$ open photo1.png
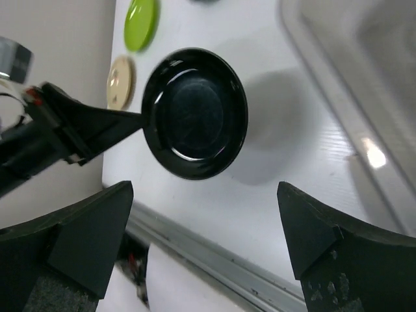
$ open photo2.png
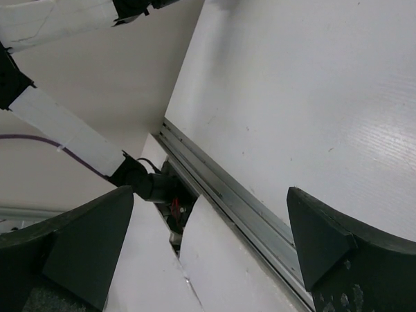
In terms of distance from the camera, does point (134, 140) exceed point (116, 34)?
Yes
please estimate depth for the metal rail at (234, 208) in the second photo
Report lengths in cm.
44.5
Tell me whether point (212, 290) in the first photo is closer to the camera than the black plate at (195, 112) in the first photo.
No
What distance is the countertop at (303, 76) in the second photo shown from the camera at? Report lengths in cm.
36.7
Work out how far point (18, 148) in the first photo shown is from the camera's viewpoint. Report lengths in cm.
27.2
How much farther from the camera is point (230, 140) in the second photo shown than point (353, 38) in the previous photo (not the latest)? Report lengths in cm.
22.5
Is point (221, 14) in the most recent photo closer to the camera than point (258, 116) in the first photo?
No
